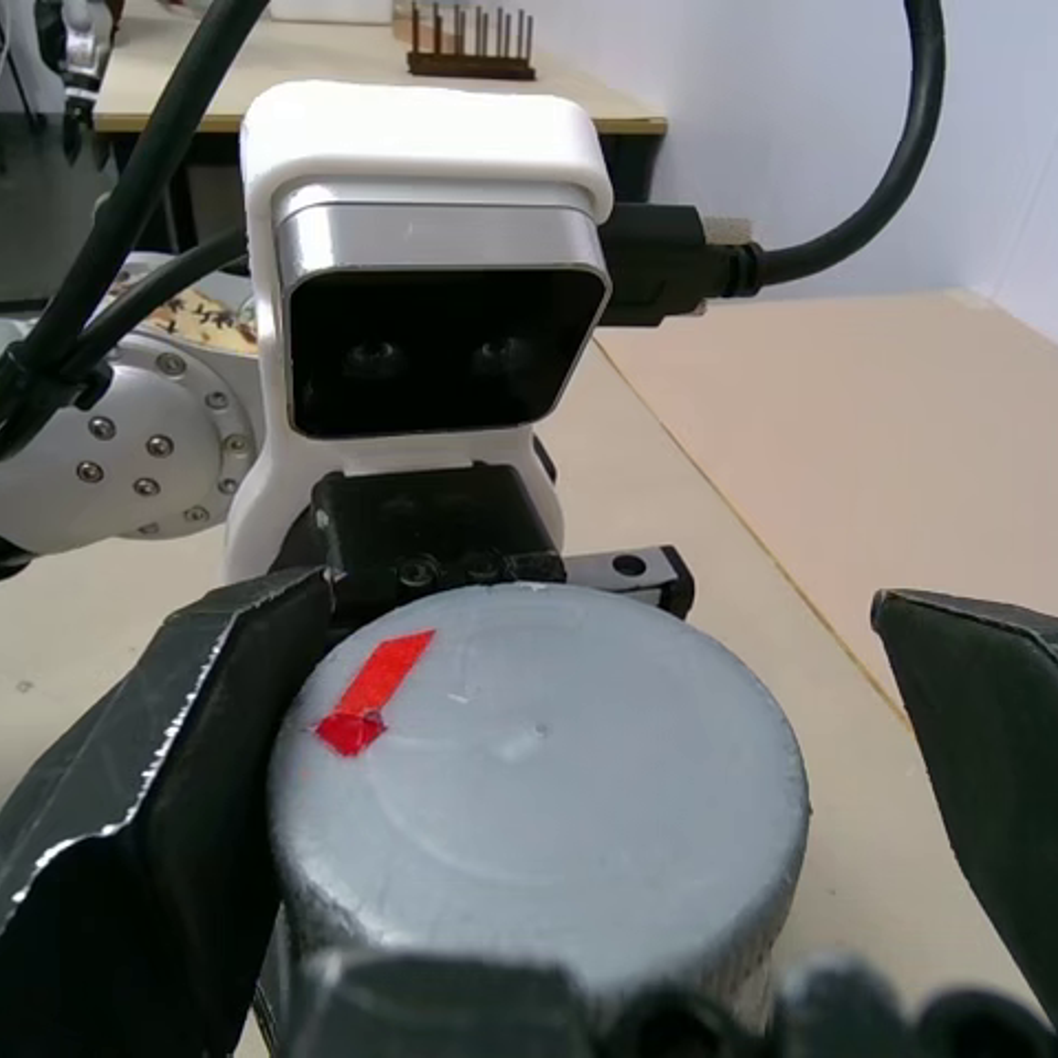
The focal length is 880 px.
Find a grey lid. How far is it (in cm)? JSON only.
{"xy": [580, 792], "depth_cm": 7.4}
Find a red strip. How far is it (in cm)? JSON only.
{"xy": [349, 728], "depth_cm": 7.9}
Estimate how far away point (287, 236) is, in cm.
10.5
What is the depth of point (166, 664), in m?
0.067
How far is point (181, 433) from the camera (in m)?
0.201
